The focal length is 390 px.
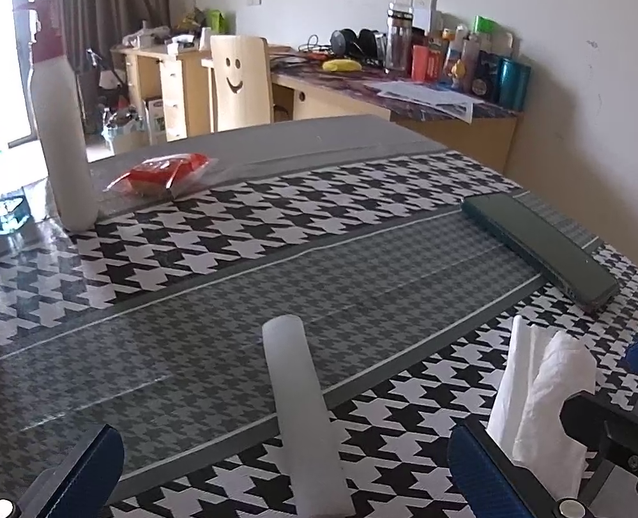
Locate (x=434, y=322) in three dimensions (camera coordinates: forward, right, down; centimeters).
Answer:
(22.7, 7.0, 3.7)

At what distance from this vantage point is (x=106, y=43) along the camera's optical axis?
268.9 cm

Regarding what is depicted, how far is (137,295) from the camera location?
22.4cm

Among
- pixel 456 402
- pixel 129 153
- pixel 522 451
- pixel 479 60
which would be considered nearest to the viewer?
pixel 522 451

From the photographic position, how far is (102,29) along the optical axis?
2591 mm

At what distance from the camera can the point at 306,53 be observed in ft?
4.182

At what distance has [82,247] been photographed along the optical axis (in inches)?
10.30

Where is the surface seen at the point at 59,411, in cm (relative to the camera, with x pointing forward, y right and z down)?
(15.0, -12.5, 7.1)

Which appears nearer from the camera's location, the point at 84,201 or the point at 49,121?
the point at 49,121

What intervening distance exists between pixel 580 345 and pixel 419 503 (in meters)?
0.150

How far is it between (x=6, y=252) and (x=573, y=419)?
0.387 meters

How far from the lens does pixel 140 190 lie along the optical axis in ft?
1.083

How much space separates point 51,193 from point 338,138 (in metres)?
0.348

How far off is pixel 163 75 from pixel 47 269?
1.856 meters

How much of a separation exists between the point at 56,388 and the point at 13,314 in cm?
8.0

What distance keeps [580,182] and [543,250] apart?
836 mm

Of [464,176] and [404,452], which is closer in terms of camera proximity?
[404,452]

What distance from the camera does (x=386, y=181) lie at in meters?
0.392

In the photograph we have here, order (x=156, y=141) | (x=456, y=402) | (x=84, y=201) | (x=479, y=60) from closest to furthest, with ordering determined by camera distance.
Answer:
(x=456, y=402) → (x=84, y=201) → (x=479, y=60) → (x=156, y=141)

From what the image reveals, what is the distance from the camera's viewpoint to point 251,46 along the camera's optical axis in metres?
0.933

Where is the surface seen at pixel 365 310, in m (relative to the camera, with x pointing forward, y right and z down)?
(0.231, 0.028, 0.030)

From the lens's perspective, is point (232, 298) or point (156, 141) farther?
point (156, 141)

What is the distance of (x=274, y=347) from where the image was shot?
7.43 inches
